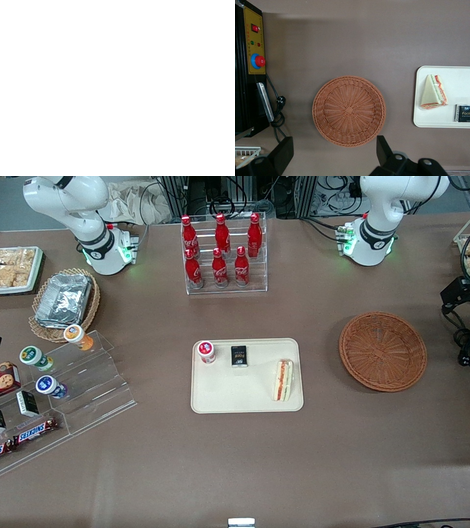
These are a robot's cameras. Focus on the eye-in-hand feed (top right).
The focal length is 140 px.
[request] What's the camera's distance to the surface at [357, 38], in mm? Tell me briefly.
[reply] In camera coordinates, the surface at [357, 38] has a depth of 589 millimetres.
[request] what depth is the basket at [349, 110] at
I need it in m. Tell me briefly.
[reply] Relative to the camera, the basket at [349, 110] sits at a depth of 0.614 metres.
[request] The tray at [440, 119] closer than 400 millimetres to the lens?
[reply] no
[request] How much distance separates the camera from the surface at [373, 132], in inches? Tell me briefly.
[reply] The camera is separated from the surface at [373, 132] by 23.0 inches.
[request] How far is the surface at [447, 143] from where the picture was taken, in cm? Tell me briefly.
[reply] The camera sees the surface at [447, 143] at a depth of 63.1 centimetres.
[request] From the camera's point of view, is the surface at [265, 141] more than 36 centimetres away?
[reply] yes
